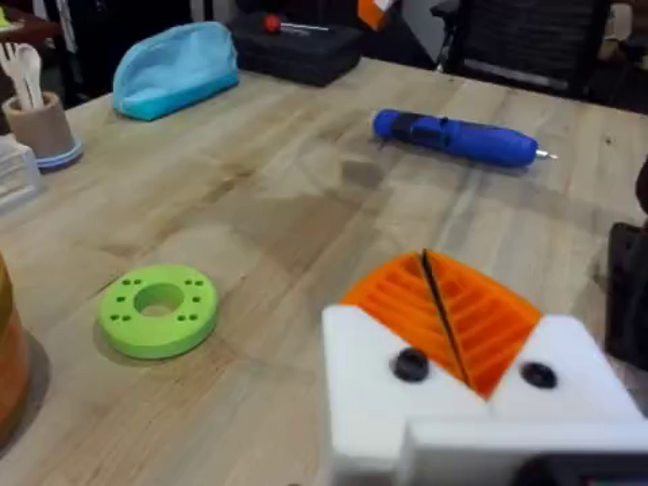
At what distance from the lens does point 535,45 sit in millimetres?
1641

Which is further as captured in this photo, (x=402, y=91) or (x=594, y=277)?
(x=402, y=91)

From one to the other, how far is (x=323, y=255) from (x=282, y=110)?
1.134 feet

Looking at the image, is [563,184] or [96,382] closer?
[96,382]

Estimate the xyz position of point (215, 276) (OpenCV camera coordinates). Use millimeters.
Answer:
(-95, 29, 425)

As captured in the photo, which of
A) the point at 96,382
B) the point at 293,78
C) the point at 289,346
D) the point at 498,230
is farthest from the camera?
the point at 293,78

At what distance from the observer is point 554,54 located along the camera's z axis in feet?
5.321

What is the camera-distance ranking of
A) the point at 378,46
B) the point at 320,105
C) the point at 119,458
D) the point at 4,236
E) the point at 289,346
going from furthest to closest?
the point at 378,46
the point at 320,105
the point at 4,236
the point at 289,346
the point at 119,458

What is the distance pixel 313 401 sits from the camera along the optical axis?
33.3 cm

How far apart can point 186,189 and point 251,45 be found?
0.393 meters

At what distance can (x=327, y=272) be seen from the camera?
443 mm

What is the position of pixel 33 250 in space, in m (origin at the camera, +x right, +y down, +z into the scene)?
(-0.264, 0.007, 0.433)

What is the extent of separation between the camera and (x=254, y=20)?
86.1cm

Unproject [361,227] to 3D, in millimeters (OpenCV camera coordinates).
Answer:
(37, -16, 504)

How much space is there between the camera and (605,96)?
5.410 feet

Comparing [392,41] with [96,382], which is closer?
[96,382]

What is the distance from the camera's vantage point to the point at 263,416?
1.051ft

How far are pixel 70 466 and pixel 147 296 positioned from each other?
0.136m

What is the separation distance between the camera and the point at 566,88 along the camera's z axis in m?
1.646

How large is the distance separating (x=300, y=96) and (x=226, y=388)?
555 mm

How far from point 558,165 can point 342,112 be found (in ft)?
0.993

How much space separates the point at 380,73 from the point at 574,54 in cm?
101.2

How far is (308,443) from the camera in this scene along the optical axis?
0.308 m
